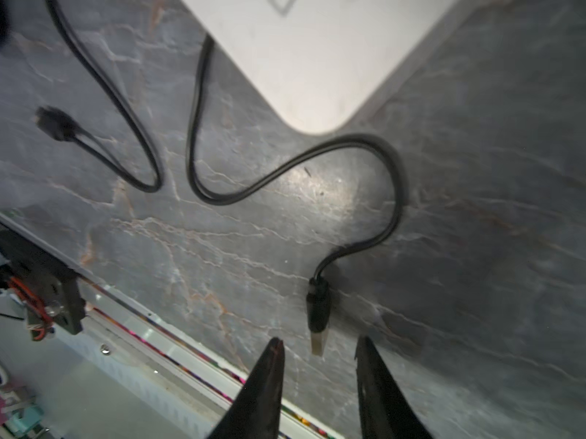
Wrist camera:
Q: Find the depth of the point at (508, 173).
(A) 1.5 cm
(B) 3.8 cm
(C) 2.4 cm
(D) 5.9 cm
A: D
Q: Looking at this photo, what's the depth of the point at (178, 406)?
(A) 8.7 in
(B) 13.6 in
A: A
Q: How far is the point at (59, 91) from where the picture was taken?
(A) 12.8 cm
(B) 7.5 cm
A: A
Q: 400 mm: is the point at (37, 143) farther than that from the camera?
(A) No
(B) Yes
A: A
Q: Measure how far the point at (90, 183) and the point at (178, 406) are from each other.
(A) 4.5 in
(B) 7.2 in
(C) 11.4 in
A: B
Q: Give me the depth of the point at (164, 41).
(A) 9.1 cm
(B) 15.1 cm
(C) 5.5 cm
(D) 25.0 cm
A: A
